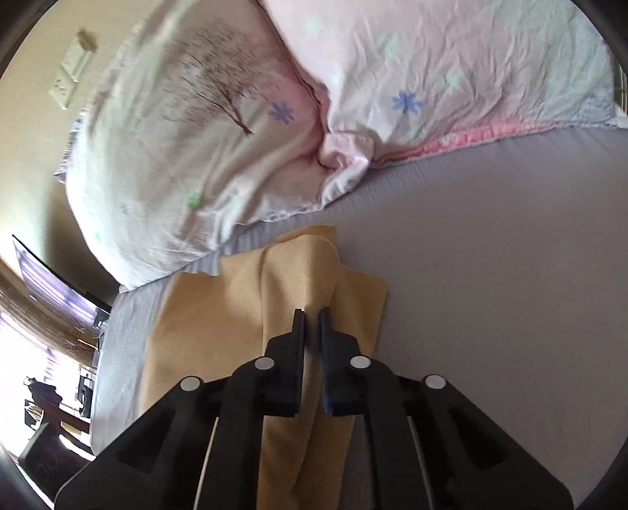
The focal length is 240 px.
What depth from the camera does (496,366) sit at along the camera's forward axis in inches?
3.80

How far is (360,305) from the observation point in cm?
14.7

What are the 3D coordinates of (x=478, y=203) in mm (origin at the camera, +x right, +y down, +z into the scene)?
(131, -41, 158)

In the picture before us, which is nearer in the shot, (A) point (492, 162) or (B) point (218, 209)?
(A) point (492, 162)

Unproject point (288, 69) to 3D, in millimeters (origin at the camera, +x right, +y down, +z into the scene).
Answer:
(-27, -190, 193)

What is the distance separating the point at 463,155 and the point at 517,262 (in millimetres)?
127

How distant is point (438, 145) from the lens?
205 millimetres

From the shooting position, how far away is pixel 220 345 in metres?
0.169

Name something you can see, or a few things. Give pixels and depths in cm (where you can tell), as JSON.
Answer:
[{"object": "wall switch", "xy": [73, 67]}, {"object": "dark screen", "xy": [51, 283]}, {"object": "garment", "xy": [302, 275], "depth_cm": 13.4}]

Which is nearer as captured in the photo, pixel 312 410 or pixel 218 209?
pixel 312 410

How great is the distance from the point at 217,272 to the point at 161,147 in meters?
0.162

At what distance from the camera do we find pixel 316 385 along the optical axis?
10.2cm

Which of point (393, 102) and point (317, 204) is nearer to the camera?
point (393, 102)

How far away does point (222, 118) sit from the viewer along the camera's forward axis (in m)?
0.197

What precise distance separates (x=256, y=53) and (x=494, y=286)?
282mm

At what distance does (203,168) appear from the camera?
0.222 meters

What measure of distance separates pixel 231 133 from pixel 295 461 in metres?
0.261

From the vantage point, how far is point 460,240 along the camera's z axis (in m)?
0.152
